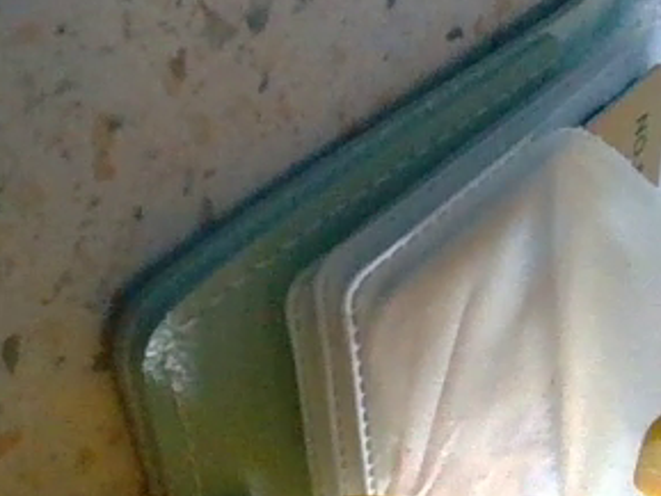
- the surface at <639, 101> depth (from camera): 0.10 m
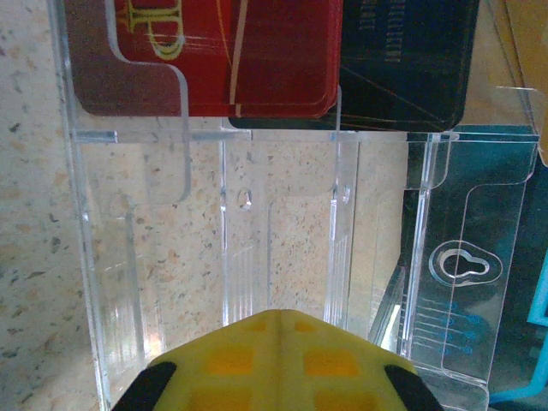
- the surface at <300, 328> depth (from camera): 0.08 m
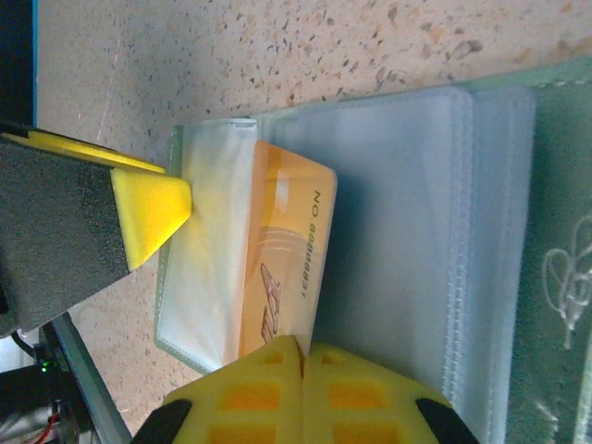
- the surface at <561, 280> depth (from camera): 0.06 m
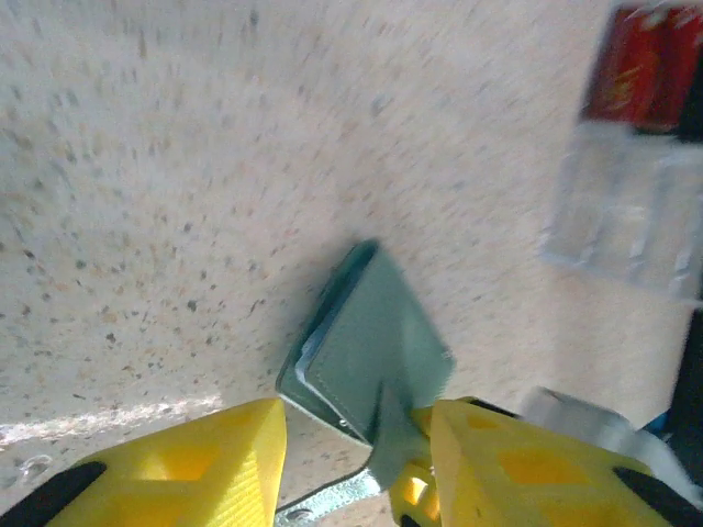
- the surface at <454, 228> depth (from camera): 0.24 m
